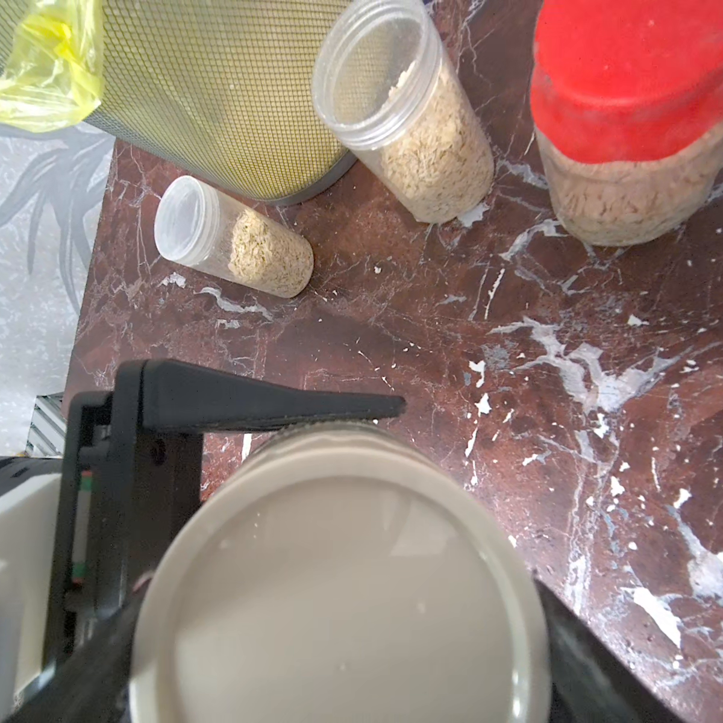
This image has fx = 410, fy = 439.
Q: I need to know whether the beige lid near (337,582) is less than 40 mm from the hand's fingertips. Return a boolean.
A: True
